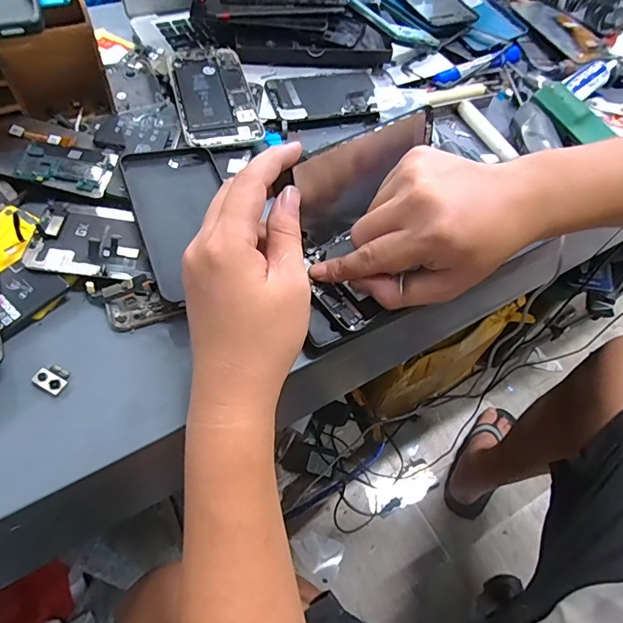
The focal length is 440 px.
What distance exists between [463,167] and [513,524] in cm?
92.8

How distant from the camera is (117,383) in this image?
0.961ft

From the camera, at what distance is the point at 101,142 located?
15.18 inches

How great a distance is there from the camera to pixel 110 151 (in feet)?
1.256

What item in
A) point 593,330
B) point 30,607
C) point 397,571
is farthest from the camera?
point 593,330

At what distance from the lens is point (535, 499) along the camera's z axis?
0.957 m

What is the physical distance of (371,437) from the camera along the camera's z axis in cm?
79.0

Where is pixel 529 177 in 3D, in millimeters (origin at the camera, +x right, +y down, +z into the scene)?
(142, -87, 284)

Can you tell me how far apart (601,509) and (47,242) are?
627 mm

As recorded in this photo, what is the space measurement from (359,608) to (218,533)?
29.96 inches

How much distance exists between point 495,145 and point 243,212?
330 millimetres

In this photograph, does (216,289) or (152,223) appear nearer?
(216,289)

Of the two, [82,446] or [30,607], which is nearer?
[82,446]

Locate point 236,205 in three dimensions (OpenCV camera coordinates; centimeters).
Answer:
(-4.3, -6.0, 24.8)

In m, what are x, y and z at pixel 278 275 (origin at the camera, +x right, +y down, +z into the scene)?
(-0.019, -0.021, 0.252)

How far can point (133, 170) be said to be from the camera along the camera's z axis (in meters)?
0.366

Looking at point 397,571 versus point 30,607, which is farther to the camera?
point 397,571

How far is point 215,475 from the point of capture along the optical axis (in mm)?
236

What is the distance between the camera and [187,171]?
38.5 cm

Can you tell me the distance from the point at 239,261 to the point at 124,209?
16.6 centimetres

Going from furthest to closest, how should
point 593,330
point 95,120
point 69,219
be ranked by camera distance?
1. point 593,330
2. point 95,120
3. point 69,219

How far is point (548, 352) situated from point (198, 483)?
3.783 ft

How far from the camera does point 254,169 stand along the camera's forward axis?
25.6cm
